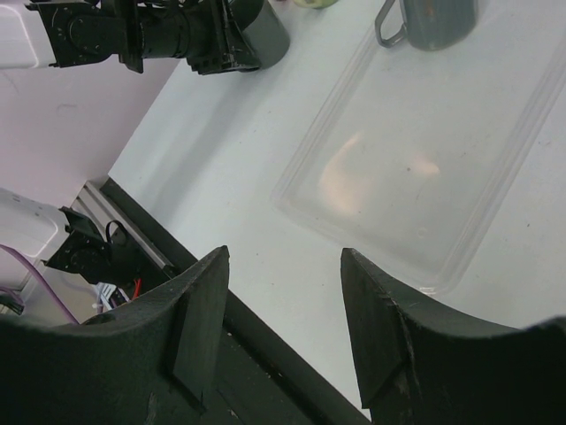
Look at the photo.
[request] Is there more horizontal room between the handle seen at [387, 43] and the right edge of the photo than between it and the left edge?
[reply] No
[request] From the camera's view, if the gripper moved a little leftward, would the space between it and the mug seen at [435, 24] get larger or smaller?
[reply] Larger
